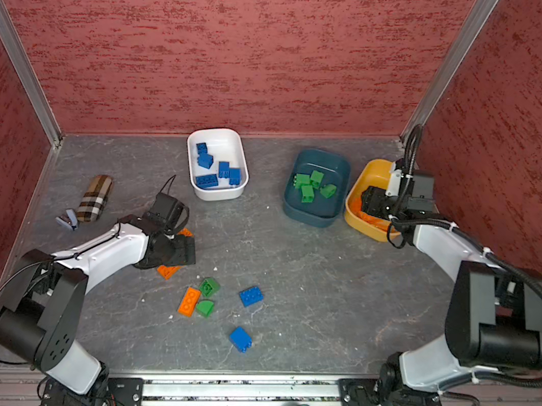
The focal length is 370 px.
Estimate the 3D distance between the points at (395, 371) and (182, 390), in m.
0.422
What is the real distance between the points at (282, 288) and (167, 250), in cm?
31.9
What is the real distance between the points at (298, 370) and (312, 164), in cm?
59.3
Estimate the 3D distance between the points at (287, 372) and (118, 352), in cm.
37.6
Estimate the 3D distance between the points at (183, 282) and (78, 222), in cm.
34.4
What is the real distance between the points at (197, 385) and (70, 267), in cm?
47.2
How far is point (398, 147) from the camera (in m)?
1.238
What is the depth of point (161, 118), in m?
1.222
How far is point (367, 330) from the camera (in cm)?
85.3
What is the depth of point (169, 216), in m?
0.762
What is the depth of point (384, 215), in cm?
82.4
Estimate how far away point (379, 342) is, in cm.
83.5
